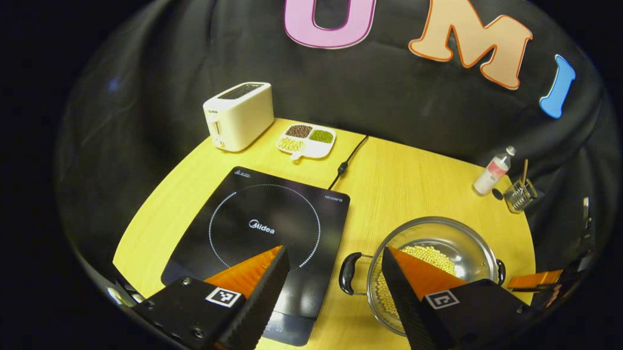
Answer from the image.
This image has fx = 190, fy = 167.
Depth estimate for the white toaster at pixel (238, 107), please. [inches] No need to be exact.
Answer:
Along the camera's viewing axis, the white toaster at pixel (238, 107) is 17 inches out.
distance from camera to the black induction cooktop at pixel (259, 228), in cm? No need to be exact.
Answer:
The black induction cooktop at pixel (259, 228) lies at roughly 30 centimeters from the camera.
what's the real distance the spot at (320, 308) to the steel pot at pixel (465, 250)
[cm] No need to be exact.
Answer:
The straight-line distance between the spot at (320, 308) and the steel pot at pixel (465, 250) is 29 centimeters.
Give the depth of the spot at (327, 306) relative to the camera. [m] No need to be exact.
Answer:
From the viewpoint of this photo, the spot at (327, 306) is 0.23 meters away.
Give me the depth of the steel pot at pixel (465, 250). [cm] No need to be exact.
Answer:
The depth of the steel pot at pixel (465, 250) is 25 centimeters.
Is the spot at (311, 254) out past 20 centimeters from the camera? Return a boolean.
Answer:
true
